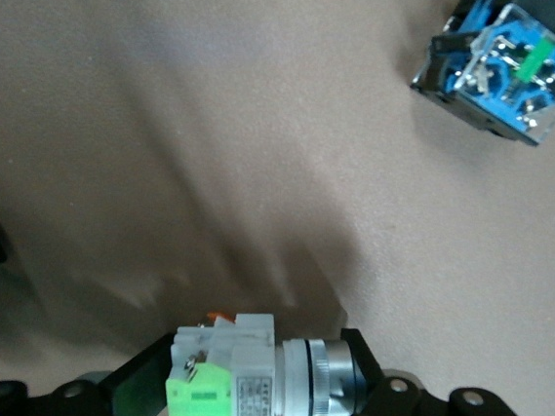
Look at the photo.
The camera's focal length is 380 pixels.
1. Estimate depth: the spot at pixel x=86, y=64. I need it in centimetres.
About 10.9 cm.
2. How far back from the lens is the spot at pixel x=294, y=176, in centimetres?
About 12.7 cm.
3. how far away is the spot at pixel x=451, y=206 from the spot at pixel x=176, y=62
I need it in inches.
About 4.2 in.
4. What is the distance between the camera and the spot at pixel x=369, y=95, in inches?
About 4.8 in.
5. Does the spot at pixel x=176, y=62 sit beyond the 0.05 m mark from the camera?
Yes.
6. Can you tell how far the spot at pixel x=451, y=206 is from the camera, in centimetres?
About 13.7 cm.
